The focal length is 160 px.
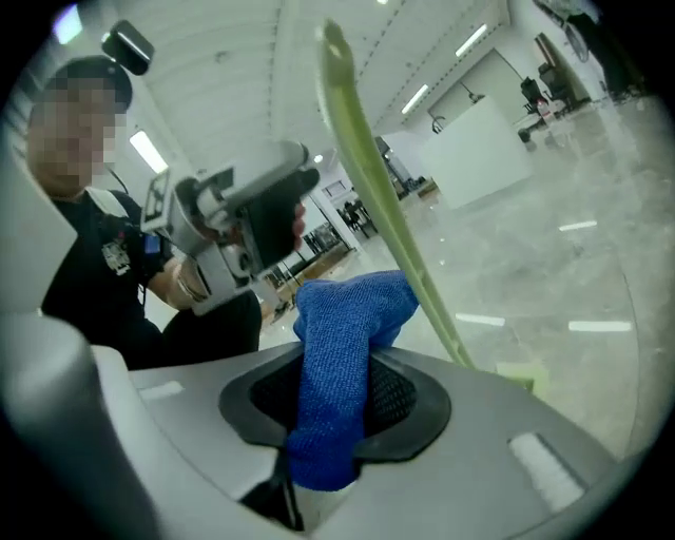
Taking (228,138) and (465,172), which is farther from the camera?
(228,138)

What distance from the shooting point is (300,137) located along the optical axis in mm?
2971

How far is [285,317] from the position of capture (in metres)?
1.732

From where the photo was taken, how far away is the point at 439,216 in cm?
126.1

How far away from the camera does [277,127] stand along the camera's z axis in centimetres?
236.3

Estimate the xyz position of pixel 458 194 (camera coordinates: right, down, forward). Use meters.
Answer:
(0.956, -0.555, 1.028)

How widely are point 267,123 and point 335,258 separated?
3.012 metres

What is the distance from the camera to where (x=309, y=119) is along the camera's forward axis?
8.606 feet

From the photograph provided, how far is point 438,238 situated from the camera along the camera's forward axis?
0.870m

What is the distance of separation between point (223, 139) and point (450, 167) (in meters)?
3.221

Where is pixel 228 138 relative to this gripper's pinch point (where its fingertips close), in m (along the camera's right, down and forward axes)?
(-1.840, -2.184, 1.852)

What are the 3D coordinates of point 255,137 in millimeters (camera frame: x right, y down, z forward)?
(-1516, -2355, 2301)

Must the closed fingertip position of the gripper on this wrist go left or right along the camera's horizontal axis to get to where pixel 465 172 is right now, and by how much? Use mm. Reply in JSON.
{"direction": "right", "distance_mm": 938}

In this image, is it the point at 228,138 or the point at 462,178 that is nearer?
the point at 462,178

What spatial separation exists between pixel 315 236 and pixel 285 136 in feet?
11.444

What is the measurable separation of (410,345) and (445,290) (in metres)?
0.223

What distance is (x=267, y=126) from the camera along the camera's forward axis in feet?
7.288

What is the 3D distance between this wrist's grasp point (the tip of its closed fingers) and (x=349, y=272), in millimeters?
1631

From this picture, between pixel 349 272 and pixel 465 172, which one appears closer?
pixel 465 172

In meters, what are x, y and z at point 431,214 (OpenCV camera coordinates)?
(1.010, -0.536, 1.525)

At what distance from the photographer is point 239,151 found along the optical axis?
233.8 centimetres

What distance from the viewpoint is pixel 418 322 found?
1.425 ft

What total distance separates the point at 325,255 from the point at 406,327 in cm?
307.7

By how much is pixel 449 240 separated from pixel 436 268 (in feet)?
0.821
